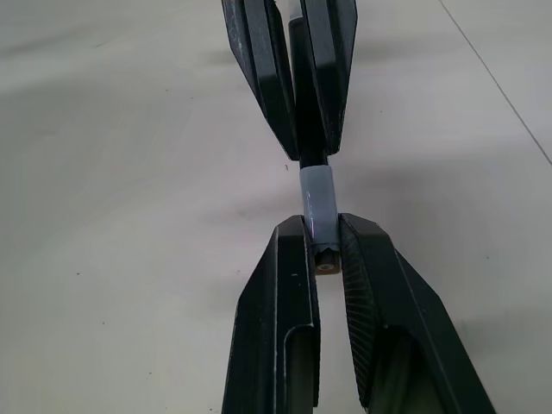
<question>The spot at pixel x=360, y=275 closer than the cap located at x=317, y=203? Return a boolean.</question>
<answer>True</answer>
<question>How far away from the viewer does the spot at pixel x=532, y=145 sit? Round it. Don't use digits.</question>
<answer>Twenty centimetres</answer>
<question>Work out which of the spot at pixel x=542, y=156 and the spot at pixel x=329, y=129 is closer to the camera.</question>
<answer>The spot at pixel x=329, y=129</answer>
<question>depth check: the spot at pixel x=255, y=218 vs the spot at pixel x=262, y=89, which is farther</question>
<answer>The spot at pixel x=255, y=218</answer>
<question>How far is the spot at pixel x=309, y=185 from me, looking through this camera? Round it. Don't use digits.</question>
<answer>Ten centimetres</answer>
